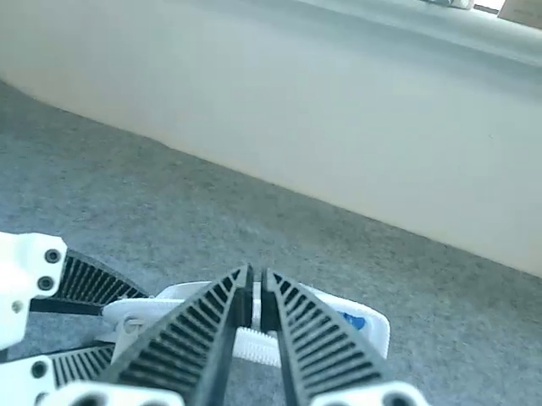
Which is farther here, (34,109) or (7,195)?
(34,109)

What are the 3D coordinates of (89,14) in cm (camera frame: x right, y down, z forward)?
(-27.3, -26.8, 54.4)

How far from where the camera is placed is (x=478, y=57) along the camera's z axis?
42.3 cm

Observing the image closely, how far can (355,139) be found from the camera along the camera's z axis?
0.512 metres

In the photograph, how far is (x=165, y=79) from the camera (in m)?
0.559

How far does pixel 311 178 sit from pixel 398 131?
13.9 cm

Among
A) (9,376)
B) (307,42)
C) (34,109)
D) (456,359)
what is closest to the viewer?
(9,376)

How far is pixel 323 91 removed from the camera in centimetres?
49.6

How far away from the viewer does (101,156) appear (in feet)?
1.710

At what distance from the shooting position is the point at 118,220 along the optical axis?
1.374ft

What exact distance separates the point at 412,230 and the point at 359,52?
25.5 centimetres

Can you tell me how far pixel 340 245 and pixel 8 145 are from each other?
442 millimetres

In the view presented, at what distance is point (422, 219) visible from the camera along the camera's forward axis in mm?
534

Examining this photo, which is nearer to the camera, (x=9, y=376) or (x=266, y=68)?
(x=9, y=376)

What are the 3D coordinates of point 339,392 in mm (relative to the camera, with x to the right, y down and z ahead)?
(11, 37, 76)

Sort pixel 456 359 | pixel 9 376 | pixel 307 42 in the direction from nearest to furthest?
pixel 9 376 → pixel 456 359 → pixel 307 42

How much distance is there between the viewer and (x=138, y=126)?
613 mm

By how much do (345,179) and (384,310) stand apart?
0.208 metres

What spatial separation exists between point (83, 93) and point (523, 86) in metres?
0.618

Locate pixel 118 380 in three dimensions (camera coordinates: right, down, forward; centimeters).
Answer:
(-3.3, 3.6, 7.7)

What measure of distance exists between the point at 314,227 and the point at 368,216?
4.00 inches

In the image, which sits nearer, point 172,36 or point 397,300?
point 397,300

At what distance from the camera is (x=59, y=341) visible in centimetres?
29.0
